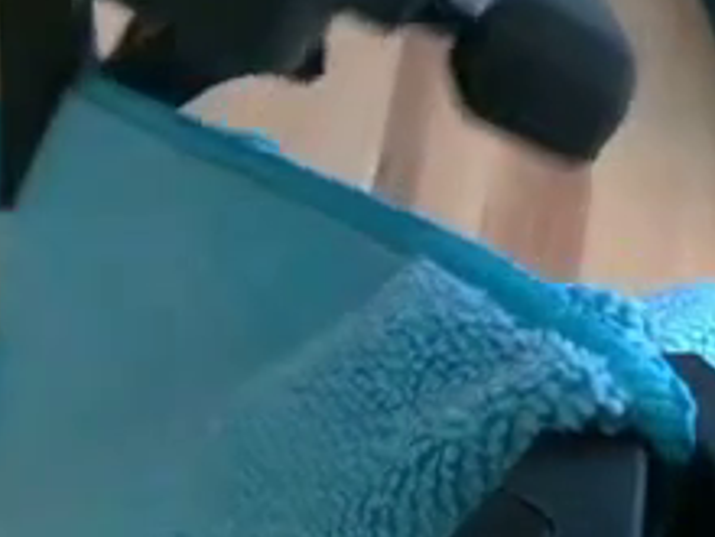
Which object, the towel @ (619, 388) or point (622, 271), has more distance to the camera?
=> point (622, 271)
What's the straight distance from point (651, 229) over to the towel @ (619, 388)? Answer in inches.
=> 13.8
Can you tell how far point (437, 174) is from the camera? Answer in inches.
=> 16.0
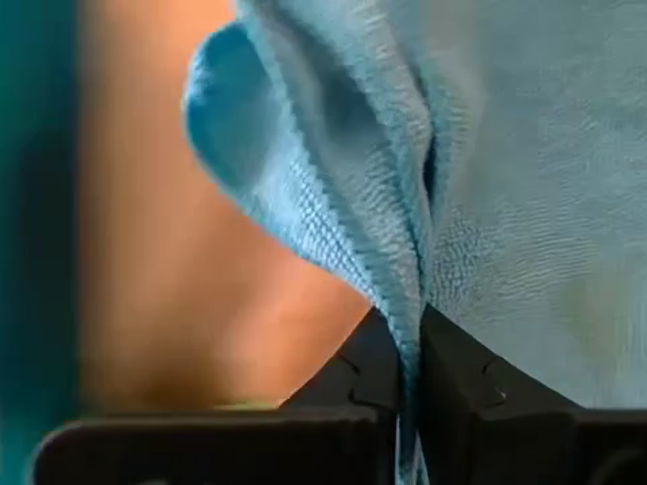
Which object, point (104, 328) or the light blue towel @ (529, 202), has more distance to the camera?
=> point (104, 328)
What's the straight distance from the light blue towel @ (529, 202) over to point (167, 407)? Answer in inches.
=> 7.5
Can you tell how far point (126, 201) is from the camera? Answer in inches.
=> 8.0
